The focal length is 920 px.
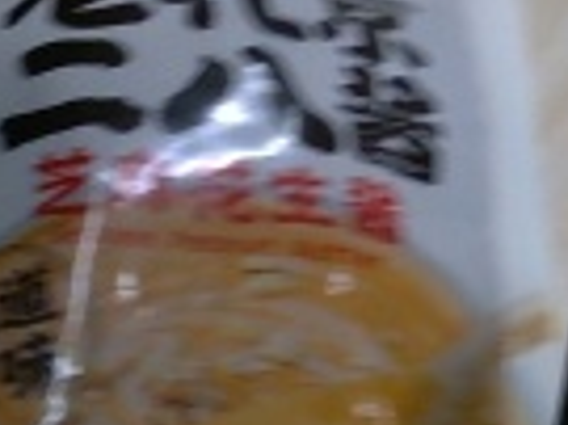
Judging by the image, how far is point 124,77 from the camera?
0.120 metres

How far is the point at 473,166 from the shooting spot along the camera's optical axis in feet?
0.443

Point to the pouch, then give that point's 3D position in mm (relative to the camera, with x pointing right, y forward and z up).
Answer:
(208, 275), at (-9, 111, -8)

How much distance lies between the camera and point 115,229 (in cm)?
11.1

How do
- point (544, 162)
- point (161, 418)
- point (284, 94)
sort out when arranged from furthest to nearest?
point (544, 162) > point (284, 94) > point (161, 418)

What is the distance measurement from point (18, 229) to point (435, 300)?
52 millimetres

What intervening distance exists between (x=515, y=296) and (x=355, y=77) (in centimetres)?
3.7

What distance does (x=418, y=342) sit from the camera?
0.377 ft

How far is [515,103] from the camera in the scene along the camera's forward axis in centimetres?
14.7

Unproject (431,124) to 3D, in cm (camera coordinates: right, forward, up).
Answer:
(1.9, 13.2, 1.2)

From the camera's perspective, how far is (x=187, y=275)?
4.36 inches

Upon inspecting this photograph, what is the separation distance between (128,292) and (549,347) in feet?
0.196

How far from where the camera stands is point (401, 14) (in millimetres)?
142

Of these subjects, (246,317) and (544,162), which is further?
(544,162)

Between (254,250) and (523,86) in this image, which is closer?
(254,250)

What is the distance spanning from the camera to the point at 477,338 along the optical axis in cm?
12.0

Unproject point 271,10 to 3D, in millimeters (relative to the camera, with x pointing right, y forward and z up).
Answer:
(-2, 130, 27)

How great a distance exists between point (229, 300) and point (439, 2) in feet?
0.210
